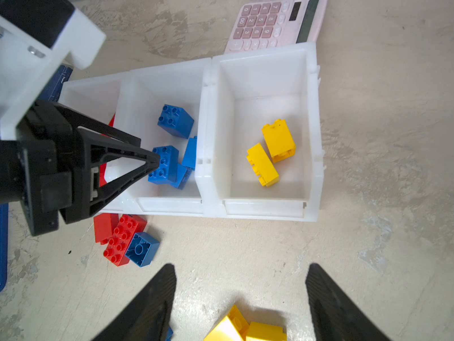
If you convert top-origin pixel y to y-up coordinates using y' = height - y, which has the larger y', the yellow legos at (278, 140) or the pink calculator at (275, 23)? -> the pink calculator
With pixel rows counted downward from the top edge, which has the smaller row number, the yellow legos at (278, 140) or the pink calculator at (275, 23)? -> the pink calculator
